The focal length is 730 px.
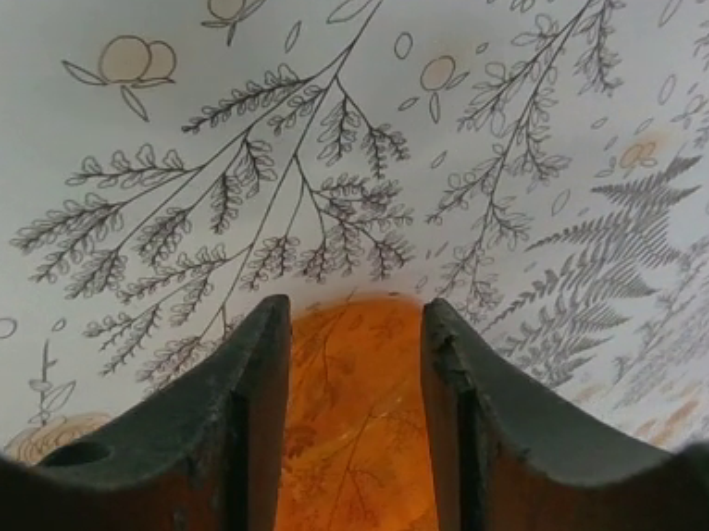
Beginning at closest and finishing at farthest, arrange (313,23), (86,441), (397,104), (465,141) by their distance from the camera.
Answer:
(86,441) → (313,23) → (397,104) → (465,141)

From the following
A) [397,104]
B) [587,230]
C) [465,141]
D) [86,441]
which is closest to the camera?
[86,441]

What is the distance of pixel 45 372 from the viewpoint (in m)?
0.175

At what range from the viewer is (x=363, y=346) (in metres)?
0.229

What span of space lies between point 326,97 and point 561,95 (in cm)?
7.0

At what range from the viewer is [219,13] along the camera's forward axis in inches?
4.98

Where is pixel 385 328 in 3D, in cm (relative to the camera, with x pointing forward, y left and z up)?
(23.0, -1.0, -2.0)

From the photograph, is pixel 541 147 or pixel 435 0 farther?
pixel 541 147

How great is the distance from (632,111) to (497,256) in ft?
0.196

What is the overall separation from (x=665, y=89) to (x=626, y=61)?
0.081 feet

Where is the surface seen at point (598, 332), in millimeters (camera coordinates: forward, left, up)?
(319, -108, -29)

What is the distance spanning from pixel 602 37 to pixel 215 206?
0.342ft

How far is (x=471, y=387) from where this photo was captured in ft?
0.312

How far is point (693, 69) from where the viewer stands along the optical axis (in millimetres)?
206

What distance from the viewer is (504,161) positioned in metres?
0.197

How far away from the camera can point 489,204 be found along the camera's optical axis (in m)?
0.208

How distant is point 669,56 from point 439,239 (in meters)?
0.082

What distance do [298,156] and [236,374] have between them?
7.2cm

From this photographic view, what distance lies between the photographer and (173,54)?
128 millimetres

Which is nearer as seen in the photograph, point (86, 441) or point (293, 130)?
point (86, 441)

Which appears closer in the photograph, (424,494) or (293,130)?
(293,130)

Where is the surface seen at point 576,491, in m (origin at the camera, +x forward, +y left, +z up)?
(0.045, -0.014, -0.014)

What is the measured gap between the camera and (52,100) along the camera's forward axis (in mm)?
125
